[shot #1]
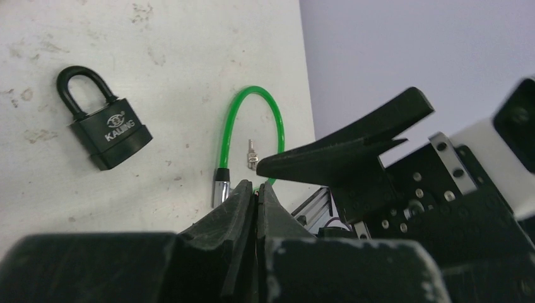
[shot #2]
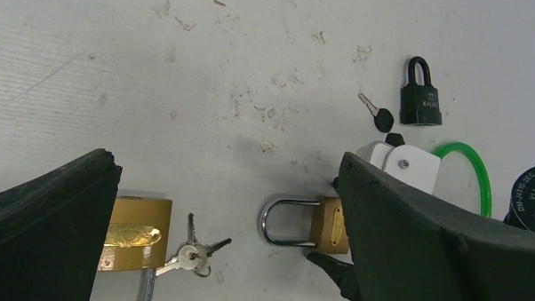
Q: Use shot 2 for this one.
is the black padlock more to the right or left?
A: right
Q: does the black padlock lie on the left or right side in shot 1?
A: left
